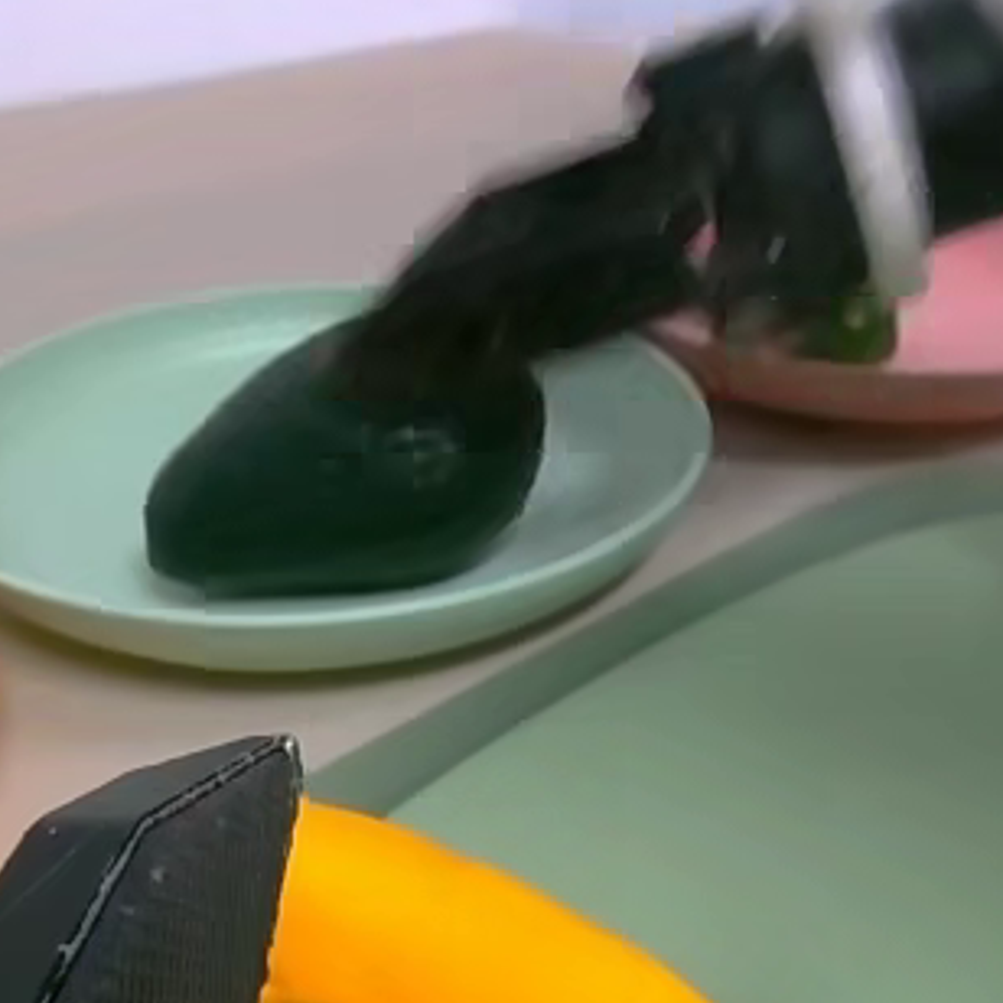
Operator: Hey, how wide's the dark green avocado at pixel (356, 467)?
Robot: Roughly 5.4 centimetres
Operator: Check the length of the dark green avocado at pixel (356, 467).
Robot: Roughly 7.7 centimetres
Operator: What distance is the dark green avocado at pixel (356, 467) from the camera at?
Robot: Roughly 25.9 centimetres
